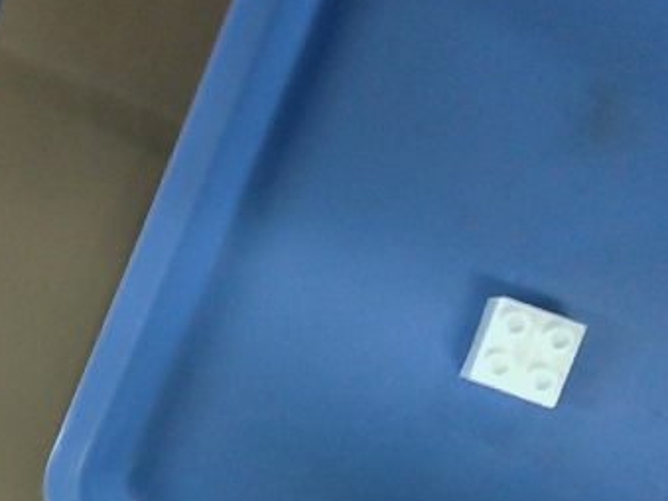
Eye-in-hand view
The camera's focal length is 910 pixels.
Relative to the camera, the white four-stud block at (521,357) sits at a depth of 34.7 cm.
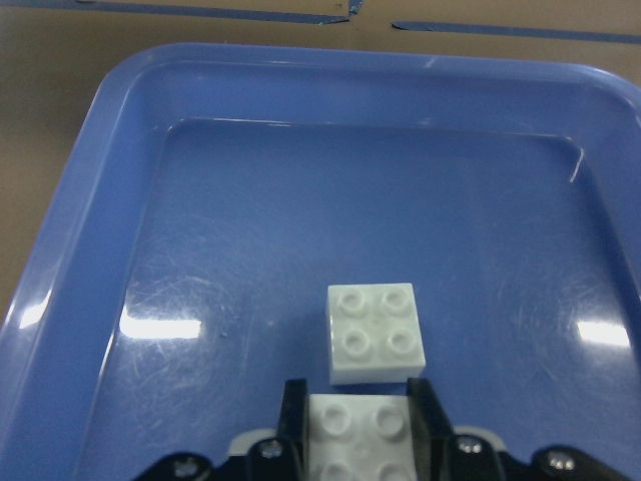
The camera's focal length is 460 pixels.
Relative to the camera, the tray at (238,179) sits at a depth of 22.3 cm.
